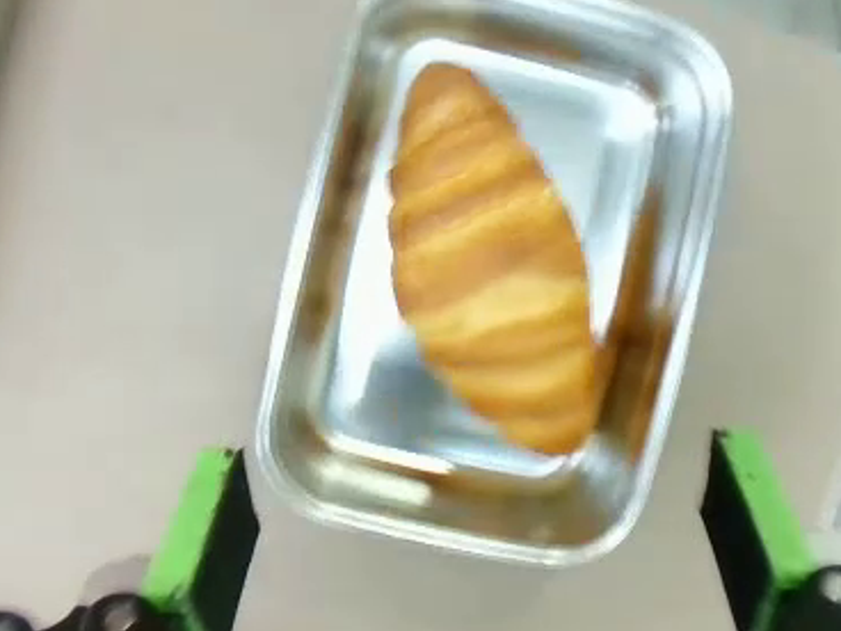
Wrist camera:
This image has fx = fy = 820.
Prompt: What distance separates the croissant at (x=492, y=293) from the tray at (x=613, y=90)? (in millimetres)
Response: It's about 100 millimetres.

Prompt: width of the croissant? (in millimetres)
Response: I'd say 62 millimetres.

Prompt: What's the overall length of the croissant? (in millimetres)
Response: Probably 127 millimetres.

